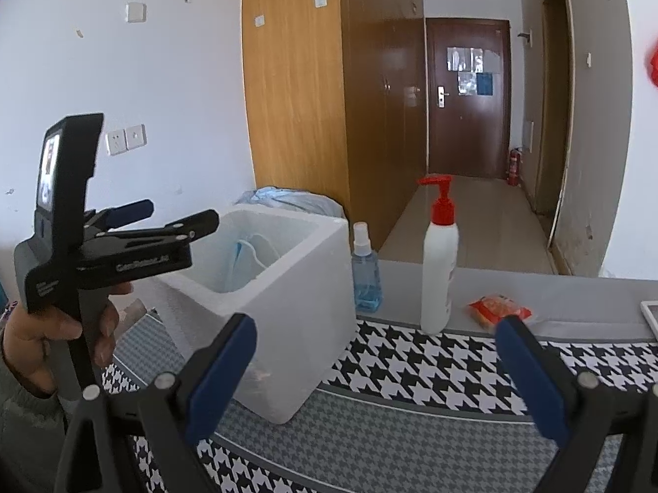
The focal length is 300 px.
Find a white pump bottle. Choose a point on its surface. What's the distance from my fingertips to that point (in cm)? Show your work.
Where the fingertips would meet: at (377, 314), depth ≈ 12.9 cm
White pump bottle: at (439, 270), depth ≈ 33.4 cm
Forward = object depth − fingertip depth = 33.4 − 12.9 = 20.5 cm
Right of the fingertips ≈ 7.2 cm
Down from the fingertips ≈ 0.8 cm
Total distance = √(forward² + right² + down²) = √(20.5² + 7.2² + 0.8²) = 21.7 cm
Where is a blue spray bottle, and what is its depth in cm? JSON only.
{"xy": [366, 275], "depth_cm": 40.8}
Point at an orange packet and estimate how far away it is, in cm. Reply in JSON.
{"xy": [499, 308], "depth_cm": 37.5}
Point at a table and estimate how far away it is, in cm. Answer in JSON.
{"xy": [573, 295], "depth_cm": 40.9}
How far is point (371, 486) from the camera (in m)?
0.196
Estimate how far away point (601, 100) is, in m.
1.095
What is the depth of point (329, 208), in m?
1.436
